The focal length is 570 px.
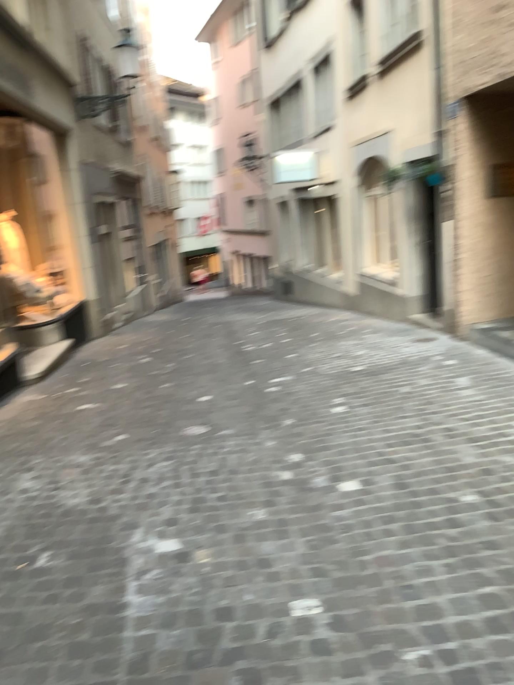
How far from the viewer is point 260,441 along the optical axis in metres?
4.00

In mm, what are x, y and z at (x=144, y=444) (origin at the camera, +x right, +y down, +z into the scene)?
(-801, 732, 4043)

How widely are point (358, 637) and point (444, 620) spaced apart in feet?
1.07

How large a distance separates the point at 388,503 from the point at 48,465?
2183mm

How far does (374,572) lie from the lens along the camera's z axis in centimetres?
239

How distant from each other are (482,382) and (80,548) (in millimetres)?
3471

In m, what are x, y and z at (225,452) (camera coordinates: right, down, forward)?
(-0.22, 0.75, 3.84)

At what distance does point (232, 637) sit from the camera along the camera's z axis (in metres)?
2.06

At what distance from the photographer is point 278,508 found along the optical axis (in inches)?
118

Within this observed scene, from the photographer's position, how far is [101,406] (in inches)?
196

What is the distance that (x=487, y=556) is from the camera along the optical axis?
2443 millimetres

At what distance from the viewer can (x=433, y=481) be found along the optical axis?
124 inches

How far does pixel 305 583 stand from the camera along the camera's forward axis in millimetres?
2348

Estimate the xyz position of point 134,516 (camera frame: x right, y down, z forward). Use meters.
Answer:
(-0.65, 0.92, 2.99)

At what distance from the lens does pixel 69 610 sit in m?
2.25

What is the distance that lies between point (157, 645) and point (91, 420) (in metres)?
2.81

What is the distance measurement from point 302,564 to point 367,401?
7.56 ft
